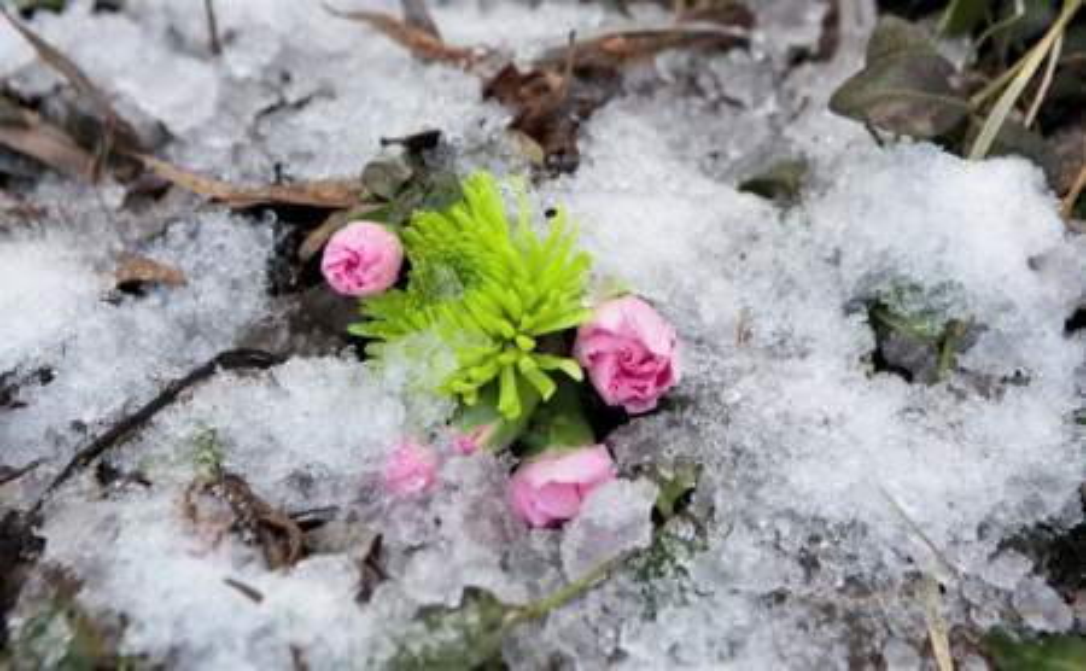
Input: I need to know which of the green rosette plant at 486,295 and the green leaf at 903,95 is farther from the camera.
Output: The green leaf, it's more distant.
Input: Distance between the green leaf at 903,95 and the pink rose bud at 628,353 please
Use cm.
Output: About 17.6 centimetres apart.
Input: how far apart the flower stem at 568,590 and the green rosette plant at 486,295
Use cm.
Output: Best guess: 9.7 centimetres.
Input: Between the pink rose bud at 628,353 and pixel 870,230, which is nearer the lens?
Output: That's the pink rose bud at 628,353.
